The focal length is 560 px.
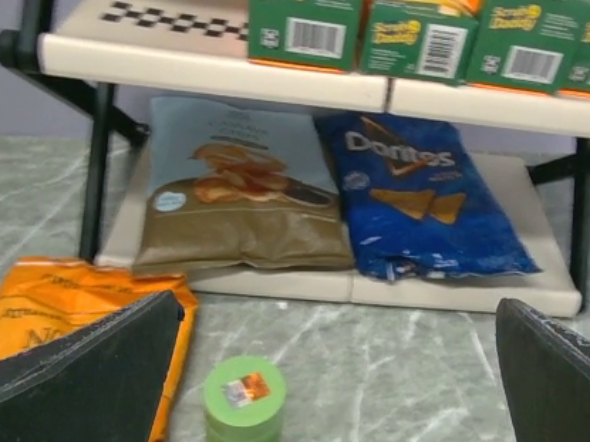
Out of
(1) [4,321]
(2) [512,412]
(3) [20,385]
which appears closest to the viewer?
(3) [20,385]

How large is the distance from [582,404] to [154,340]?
97mm

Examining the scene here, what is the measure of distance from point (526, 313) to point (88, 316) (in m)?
0.427

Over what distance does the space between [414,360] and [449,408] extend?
5.3cm

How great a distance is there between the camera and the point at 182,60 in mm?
381

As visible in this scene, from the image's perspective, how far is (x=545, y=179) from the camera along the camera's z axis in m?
0.646

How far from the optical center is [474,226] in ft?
1.739

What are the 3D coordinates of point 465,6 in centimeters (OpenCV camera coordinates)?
(11.5, -14.5, 37.0)

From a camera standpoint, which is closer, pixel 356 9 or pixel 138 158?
pixel 356 9

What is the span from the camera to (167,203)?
52.2cm

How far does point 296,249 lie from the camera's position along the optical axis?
50.8 centimetres

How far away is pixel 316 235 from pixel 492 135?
339 millimetres

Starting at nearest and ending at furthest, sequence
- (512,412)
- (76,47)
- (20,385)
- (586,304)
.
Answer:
(20,385) → (512,412) → (76,47) → (586,304)

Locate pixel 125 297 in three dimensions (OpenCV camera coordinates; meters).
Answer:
(-0.142, 0.066, 0.487)

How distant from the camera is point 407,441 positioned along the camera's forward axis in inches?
16.79

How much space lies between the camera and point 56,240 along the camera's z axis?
56.7 cm

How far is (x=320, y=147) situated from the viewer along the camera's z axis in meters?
0.645

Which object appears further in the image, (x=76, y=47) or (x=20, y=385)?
(x=76, y=47)

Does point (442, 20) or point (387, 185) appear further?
point (387, 185)

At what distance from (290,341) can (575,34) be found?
1.082ft

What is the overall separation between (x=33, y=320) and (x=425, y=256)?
33.0 centimetres

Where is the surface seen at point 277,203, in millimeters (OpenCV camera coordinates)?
(-15, -16, 526)

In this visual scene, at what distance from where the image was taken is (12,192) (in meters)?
0.617
